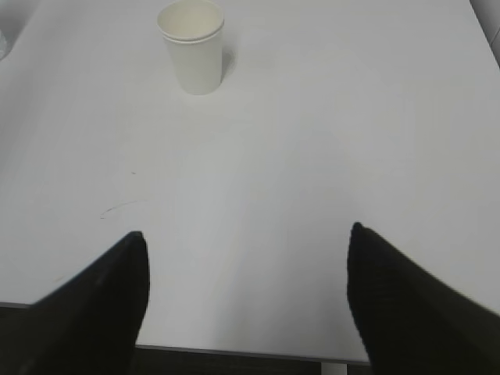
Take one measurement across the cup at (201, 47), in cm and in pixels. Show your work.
Actual span: about 6.4 cm
Endpoints: (166, 47), (222, 47)
Apparent span = 222 - 166 = 56 px
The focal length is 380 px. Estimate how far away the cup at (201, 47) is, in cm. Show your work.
Distance from the camera = focal length * actual span / apparent span = 380 * 6.4 / 56 = 43.4 cm
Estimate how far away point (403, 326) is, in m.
0.086
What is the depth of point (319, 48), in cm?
51.4
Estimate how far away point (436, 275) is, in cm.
34.0
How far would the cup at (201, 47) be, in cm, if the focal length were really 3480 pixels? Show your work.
Distance from the camera = focal length * actual span / apparent span = 3480 * 6.4 / 56 = 397.7 cm
